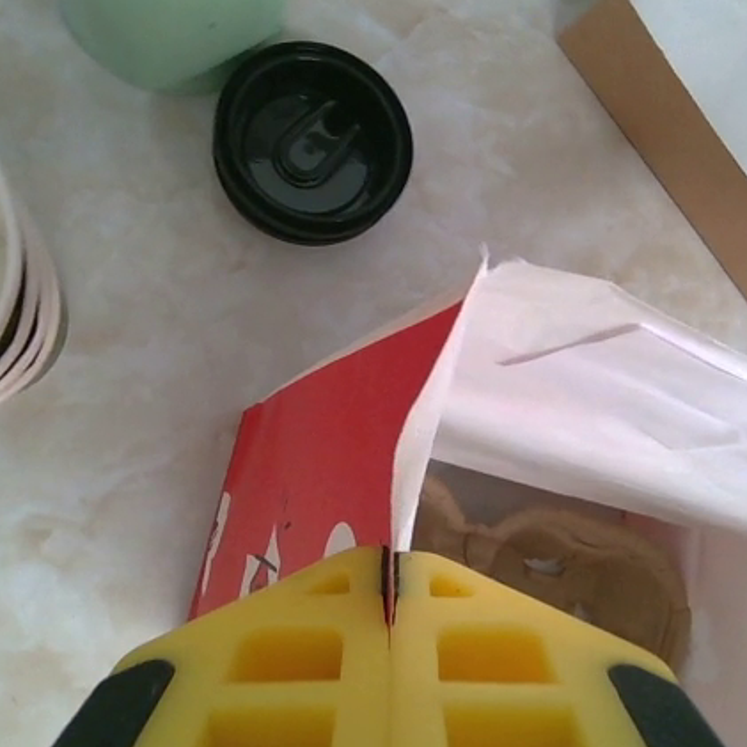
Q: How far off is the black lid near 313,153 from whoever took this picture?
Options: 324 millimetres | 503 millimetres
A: 324 millimetres
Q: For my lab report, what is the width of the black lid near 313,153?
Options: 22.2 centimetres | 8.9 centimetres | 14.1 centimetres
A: 8.9 centimetres
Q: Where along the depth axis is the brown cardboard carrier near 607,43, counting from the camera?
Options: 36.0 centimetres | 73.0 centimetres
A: 36.0 centimetres
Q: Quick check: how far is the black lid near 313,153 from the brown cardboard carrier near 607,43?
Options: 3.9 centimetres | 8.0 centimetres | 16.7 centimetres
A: 16.7 centimetres
